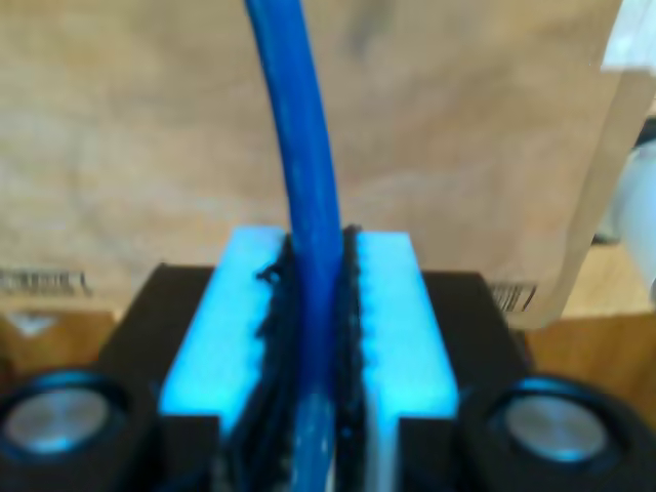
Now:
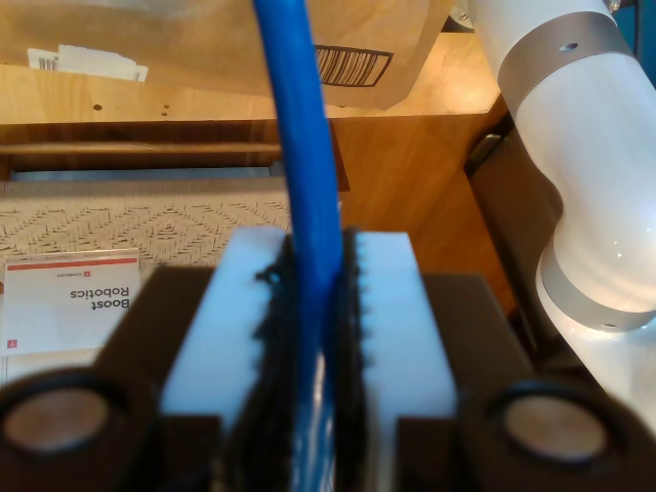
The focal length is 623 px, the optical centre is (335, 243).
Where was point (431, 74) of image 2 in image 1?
[587, 283]
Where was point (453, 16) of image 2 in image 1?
[601, 234]
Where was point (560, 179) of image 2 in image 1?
out of view
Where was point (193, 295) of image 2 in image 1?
on the gripper
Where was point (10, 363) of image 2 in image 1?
out of view
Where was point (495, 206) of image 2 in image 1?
out of view
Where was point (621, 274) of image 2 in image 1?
out of view
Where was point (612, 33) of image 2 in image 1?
out of view
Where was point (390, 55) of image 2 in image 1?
[531, 287]
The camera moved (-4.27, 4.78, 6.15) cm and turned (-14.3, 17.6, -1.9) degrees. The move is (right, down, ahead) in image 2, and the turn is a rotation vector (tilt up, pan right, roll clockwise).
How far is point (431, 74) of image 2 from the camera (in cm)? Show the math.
Same point in image 1: (587, 283)
Lens distortion: small
With the camera's turn undone = (587, 283) rotated by (14.3, -17.6, 1.9) degrees = (385, 132)
Shift in y = 132 - 74 = 58 px
Pixels from centre = 132 - 243 = -111 px
Depth = (focal length × move down - pixels from centre × move ahead) / shift = (623 × 4.78 - (-111) × 6.15) / 58 = (2977.94 - (-682.65)) / 58 = 3660.59 / 58 = 63.1 cm
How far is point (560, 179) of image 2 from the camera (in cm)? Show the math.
Same point in image 1: out of view, so can't triangulate
Estimated depth ≈ 44.1 cm
